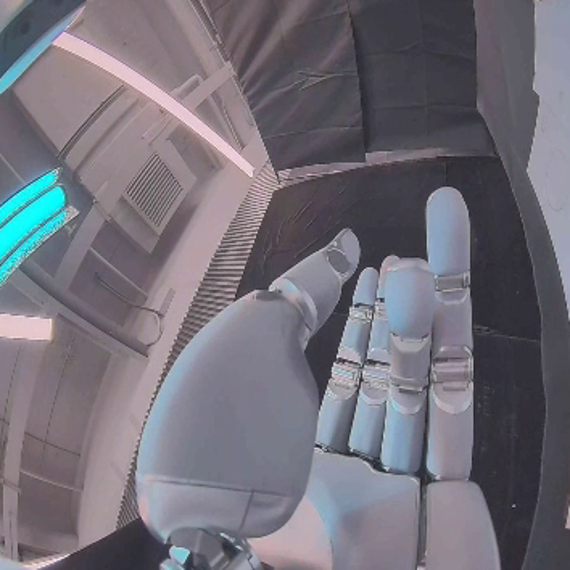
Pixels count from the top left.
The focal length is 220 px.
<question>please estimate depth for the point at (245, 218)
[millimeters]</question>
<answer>1468 millimeters.</answer>
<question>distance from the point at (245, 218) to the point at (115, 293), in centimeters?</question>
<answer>126.5 centimeters.</answer>
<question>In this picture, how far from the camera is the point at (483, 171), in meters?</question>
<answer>0.771 meters.</answer>
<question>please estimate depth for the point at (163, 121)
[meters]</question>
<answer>1.341 meters.</answer>
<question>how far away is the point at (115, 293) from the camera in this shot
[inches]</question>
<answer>62.7 inches.</answer>
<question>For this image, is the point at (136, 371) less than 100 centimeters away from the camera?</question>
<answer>Nope.</answer>
